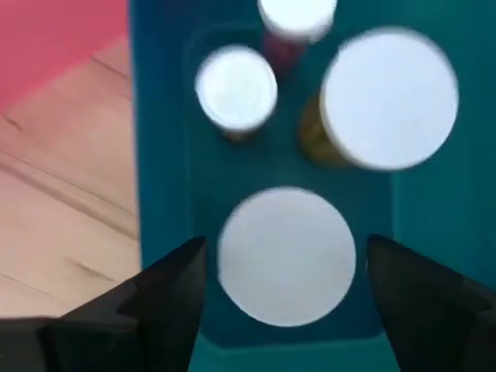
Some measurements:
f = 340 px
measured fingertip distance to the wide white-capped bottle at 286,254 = 0.4cm.
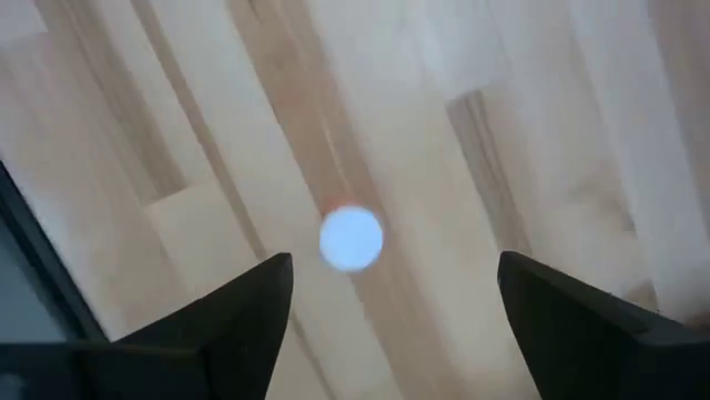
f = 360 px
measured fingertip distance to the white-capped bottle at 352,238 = 4.2cm.
